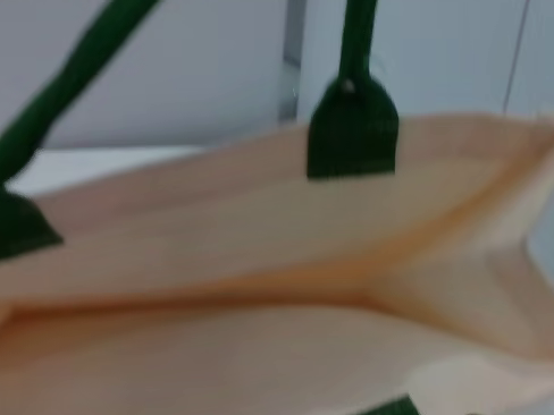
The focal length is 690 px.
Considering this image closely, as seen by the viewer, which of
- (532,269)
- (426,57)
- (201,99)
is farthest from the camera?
(201,99)

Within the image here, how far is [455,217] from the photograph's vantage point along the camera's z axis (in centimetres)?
32.9

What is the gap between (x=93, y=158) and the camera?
765 mm

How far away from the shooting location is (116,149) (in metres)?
0.807

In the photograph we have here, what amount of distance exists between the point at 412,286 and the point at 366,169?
8.6 centimetres

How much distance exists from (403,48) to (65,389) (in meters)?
0.464

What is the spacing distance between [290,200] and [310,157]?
0.030m

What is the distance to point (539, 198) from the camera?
286mm

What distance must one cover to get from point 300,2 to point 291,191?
58.4 cm

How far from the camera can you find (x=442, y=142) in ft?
1.000

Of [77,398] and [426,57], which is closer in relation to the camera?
[77,398]

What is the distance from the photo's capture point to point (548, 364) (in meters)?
0.288

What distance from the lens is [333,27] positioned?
79.8cm

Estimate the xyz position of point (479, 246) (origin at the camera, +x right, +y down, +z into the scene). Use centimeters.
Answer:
(9.2, 1.8, 31.2)

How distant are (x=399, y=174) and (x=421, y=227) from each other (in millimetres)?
41

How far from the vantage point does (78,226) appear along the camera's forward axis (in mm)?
311

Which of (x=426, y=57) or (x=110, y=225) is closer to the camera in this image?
(x=110, y=225)

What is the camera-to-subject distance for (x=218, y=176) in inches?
12.18

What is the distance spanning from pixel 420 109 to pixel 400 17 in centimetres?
9.5

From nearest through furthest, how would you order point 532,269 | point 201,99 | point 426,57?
point 532,269
point 426,57
point 201,99

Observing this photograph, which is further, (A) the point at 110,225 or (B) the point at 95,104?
(B) the point at 95,104

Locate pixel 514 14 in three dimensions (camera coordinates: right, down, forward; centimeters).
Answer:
(18.4, -15.0, 53.1)

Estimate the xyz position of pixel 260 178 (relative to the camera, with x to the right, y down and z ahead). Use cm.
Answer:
(-0.7, -1.3, 31.2)
